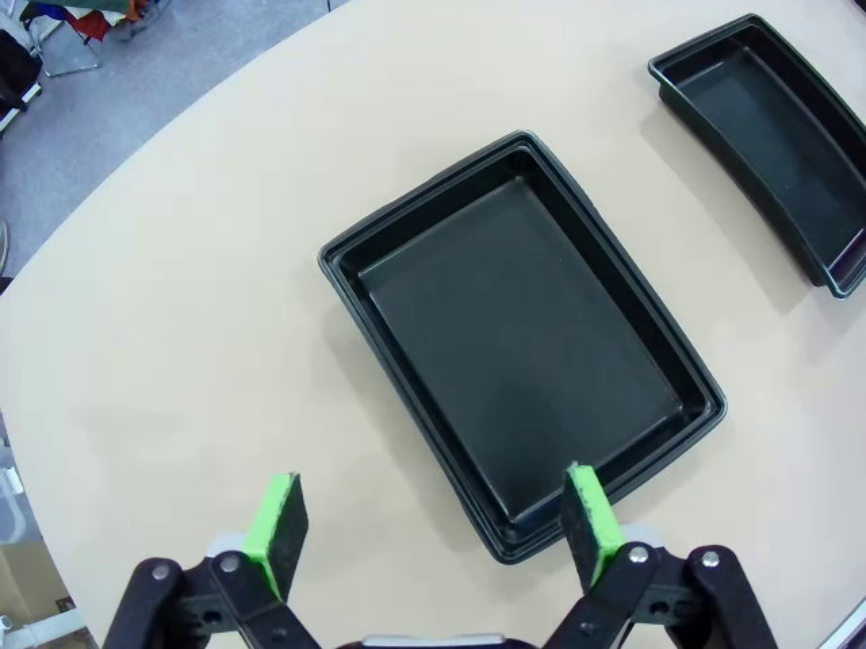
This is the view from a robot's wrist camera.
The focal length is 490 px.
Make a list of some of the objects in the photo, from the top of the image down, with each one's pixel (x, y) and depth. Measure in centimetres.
- black plastic tray: [793, 146], 26.1 cm
- black plastic tray: [520, 337], 26.2 cm

